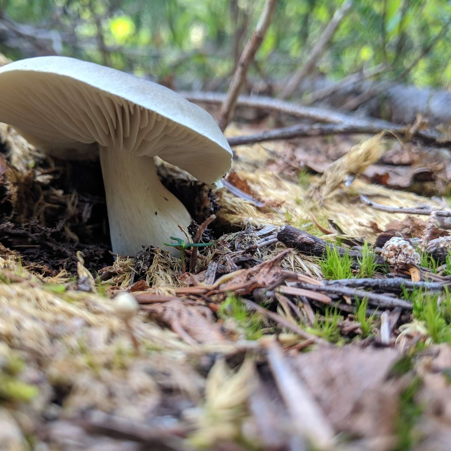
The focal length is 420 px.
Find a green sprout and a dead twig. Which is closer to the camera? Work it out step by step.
Green sprout: at (184, 247), depth: about 12.3 cm
Dead twig: at (306, 132), depth: about 20.2 cm
Comparison: 12.3 < 20.2
Closer to the camera: green sprout
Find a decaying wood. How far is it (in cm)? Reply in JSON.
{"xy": [390, 284], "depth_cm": 10.3}
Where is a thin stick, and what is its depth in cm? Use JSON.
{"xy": [319, 115], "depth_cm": 23.5}
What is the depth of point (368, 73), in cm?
30.6
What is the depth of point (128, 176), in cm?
15.0
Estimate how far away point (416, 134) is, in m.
0.199
